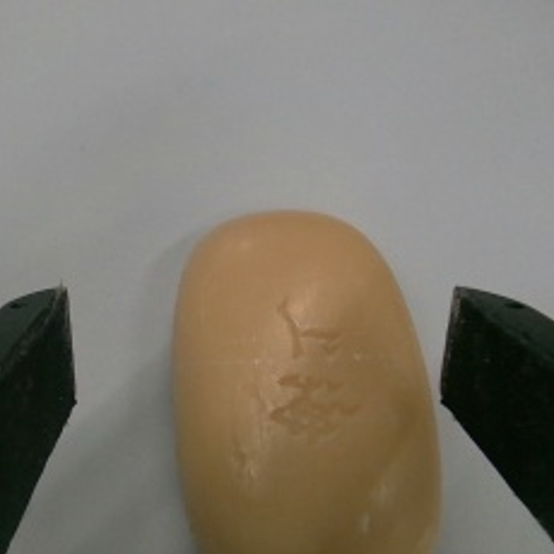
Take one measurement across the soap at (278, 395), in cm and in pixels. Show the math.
Actual size ≈ 5.6 cm
Edge pixels: (174, 395), (429, 395)
Size in pixels = 429 − 174 = 255 px
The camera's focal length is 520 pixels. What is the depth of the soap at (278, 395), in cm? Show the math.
Distance from the camera = focal length × actual size ÷ size in pixels = 520 × 5.6 ÷ 255 = 11.4 cm
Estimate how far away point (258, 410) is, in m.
0.108
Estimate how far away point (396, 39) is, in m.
0.190
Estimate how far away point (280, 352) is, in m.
0.113
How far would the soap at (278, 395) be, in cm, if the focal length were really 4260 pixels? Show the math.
Distance from the camera = focal length × actual size ÷ size in pixels = 4260 × 5.6 ÷ 255 = 93.6 cm
